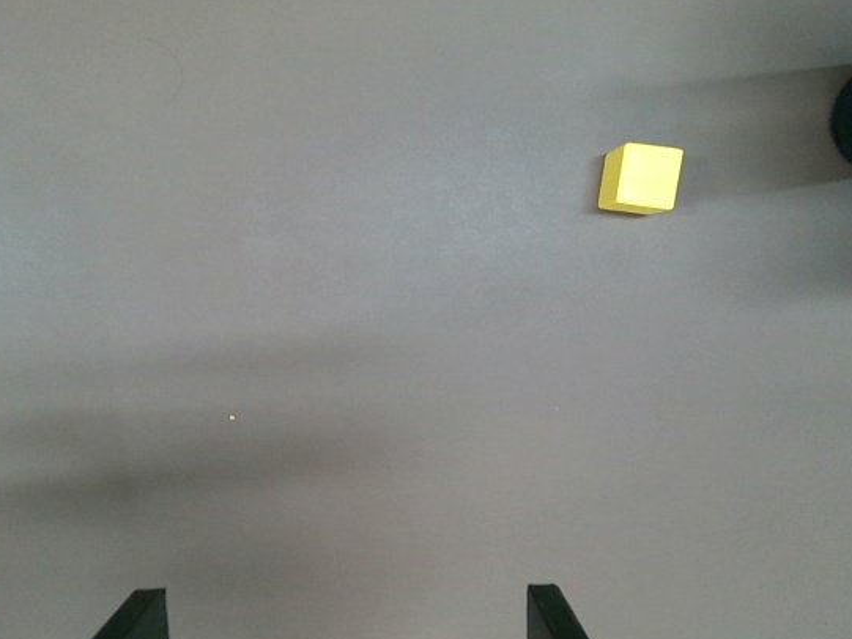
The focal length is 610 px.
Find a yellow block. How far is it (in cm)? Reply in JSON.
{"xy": [641, 177], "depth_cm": 50.4}
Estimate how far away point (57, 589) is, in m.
0.629
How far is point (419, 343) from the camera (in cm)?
57.9
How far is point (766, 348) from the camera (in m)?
0.576
